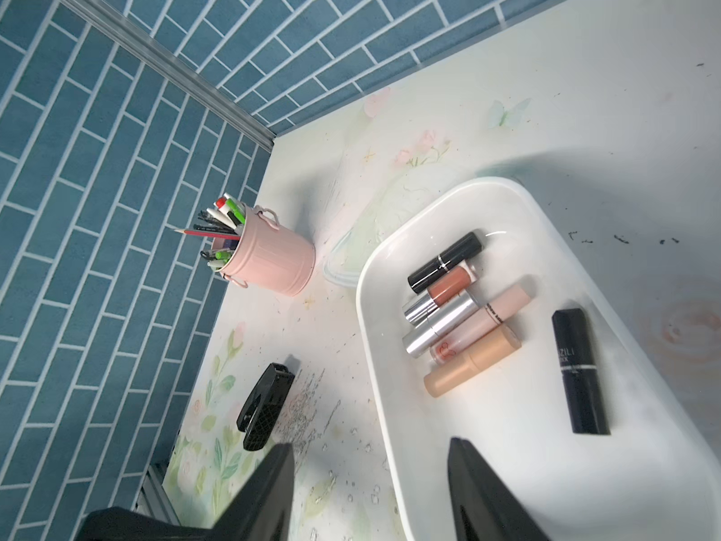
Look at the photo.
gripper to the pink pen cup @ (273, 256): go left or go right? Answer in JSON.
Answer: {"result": "left"}
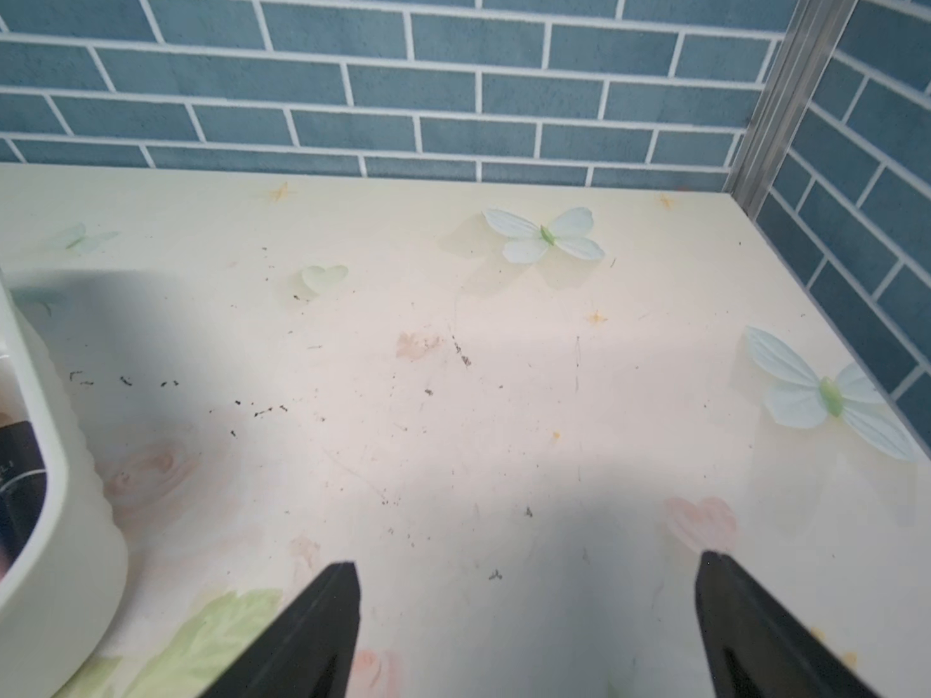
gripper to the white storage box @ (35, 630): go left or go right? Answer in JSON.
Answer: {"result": "left"}
